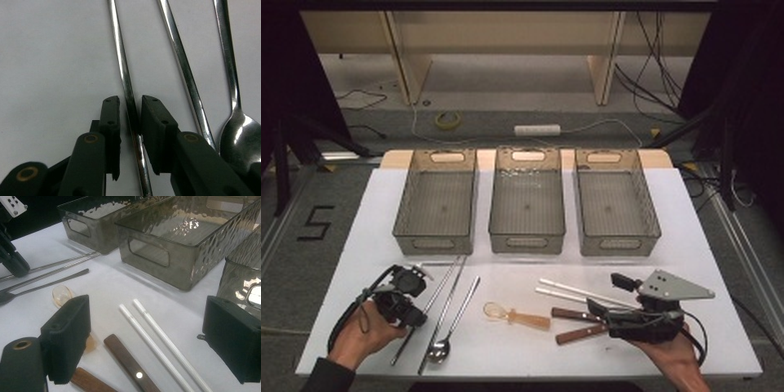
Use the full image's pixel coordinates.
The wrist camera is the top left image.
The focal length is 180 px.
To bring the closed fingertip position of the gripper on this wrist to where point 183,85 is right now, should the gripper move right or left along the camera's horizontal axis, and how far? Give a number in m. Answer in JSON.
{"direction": "right", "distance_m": 0.033}

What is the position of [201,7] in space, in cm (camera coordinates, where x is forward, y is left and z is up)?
(10.8, -4.2, 5.3)

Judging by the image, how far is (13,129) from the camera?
0.10 metres

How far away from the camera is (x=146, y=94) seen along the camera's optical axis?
11.0 centimetres

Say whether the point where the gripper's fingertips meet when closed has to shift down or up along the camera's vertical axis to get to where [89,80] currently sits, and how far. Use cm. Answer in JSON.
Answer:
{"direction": "up", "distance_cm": 1.8}

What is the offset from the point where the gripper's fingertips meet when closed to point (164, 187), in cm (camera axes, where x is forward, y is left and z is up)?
(0.4, -2.2, -5.1)

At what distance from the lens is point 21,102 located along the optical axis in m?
0.10

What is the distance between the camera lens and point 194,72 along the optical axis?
0.11 metres

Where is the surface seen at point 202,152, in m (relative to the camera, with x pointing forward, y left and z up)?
(0.062, -0.024, -0.019)

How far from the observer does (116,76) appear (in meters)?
0.11

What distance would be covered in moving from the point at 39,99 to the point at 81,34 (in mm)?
47

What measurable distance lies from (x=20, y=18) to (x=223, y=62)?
12.4 cm

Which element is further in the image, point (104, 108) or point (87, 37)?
point (87, 37)

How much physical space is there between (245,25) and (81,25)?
98 millimetres

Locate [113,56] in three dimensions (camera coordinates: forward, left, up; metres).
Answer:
(0.106, 0.011, 0.025)

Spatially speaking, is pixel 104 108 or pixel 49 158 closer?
pixel 104 108

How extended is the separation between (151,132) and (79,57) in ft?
0.20

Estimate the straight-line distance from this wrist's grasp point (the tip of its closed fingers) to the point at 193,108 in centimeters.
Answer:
3.9

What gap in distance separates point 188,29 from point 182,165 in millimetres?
80

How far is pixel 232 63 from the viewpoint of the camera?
113 mm

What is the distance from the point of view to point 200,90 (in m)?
0.11

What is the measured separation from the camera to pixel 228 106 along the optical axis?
11.6cm

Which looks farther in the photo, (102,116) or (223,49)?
(223,49)

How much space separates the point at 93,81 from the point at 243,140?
100 millimetres

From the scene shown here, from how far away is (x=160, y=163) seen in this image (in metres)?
0.07
